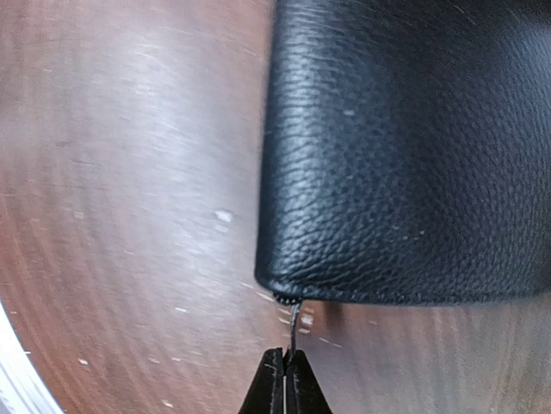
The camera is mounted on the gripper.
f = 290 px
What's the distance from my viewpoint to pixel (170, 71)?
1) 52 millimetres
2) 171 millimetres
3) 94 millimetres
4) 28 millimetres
3
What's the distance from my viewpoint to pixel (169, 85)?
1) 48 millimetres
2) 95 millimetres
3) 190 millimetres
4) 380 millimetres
2
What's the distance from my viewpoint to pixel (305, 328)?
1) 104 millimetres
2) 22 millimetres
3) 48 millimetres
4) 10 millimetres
1
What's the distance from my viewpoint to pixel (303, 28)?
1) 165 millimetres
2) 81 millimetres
2
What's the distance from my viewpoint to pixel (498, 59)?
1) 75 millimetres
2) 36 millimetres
1
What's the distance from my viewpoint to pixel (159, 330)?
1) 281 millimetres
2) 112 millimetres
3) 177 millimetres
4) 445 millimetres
2
